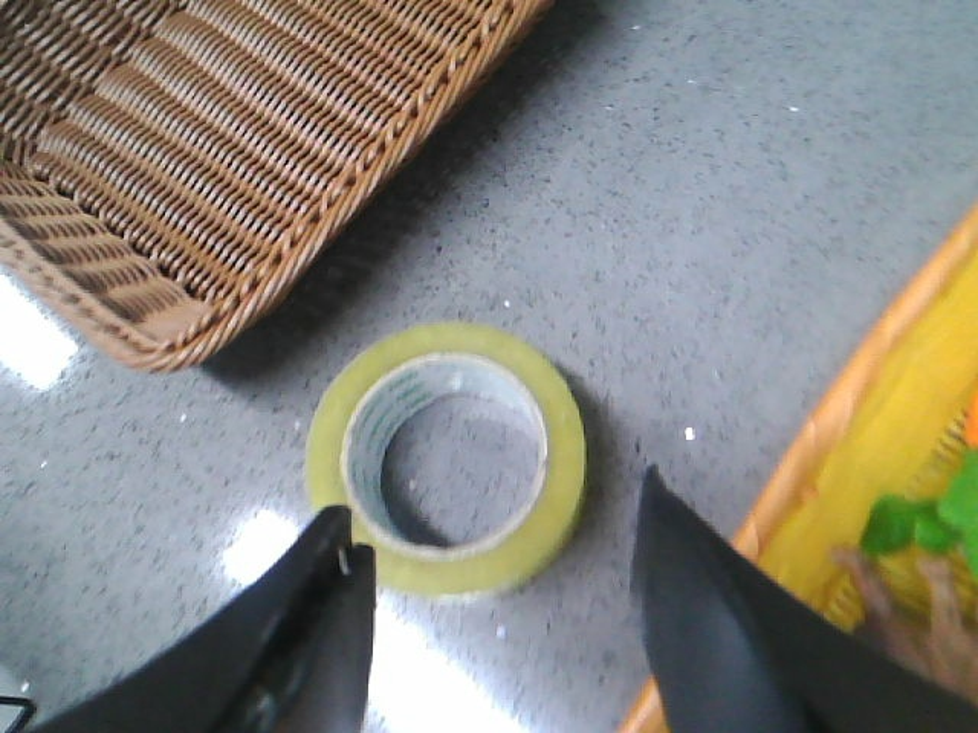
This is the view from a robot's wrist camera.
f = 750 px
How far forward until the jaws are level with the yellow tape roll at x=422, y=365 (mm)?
Estimated 186 mm.
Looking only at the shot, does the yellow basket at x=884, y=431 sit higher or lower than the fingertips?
In the shot, the yellow basket at x=884, y=431 appears higher than the fingertips.
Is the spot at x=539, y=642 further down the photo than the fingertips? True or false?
True.
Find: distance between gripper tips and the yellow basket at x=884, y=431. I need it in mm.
My estimate: 213 mm.
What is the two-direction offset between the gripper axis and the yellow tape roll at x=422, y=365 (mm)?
It's 30 mm to the left and 43 mm down in the gripper's frame.
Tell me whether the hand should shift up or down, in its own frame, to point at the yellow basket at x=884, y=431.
To aim directly at the yellow basket at x=884, y=431, the end effector must shift, in its own frame, down.
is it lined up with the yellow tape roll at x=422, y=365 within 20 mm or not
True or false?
False
